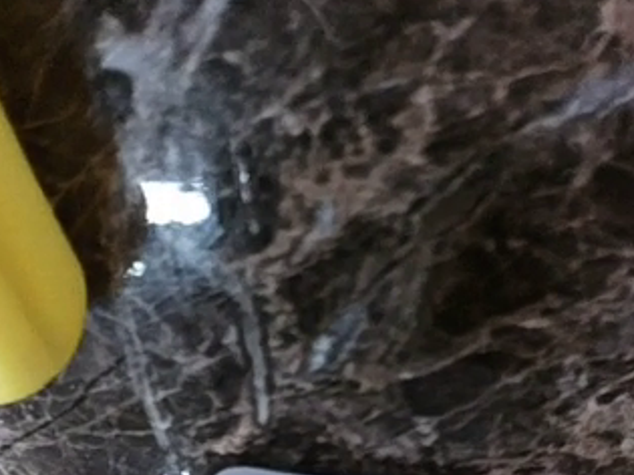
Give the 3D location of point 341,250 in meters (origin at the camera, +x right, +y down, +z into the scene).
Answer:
(0.002, 0.001, 0.062)

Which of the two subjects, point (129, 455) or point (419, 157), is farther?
point (129, 455)

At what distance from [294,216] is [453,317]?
1.7cm

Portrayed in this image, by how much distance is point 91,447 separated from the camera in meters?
0.083

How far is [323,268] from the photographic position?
63 mm

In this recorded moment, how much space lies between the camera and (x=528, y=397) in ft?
0.218

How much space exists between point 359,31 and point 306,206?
1.6 cm

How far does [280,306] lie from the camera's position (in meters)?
0.066

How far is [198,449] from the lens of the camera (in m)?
0.079

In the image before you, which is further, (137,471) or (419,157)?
(137,471)

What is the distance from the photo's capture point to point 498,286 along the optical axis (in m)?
0.061

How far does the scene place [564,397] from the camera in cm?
6.6

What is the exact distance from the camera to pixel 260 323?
68 mm

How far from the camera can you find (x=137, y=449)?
82 millimetres

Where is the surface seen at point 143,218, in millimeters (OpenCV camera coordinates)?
(-16, -2, 64)

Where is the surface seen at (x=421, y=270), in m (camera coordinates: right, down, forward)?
(0.009, 0.003, 0.061)

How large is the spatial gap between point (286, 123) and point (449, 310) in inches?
0.90

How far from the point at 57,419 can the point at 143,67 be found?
49 millimetres

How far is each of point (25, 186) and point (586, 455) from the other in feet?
0.208

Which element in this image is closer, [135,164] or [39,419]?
[135,164]
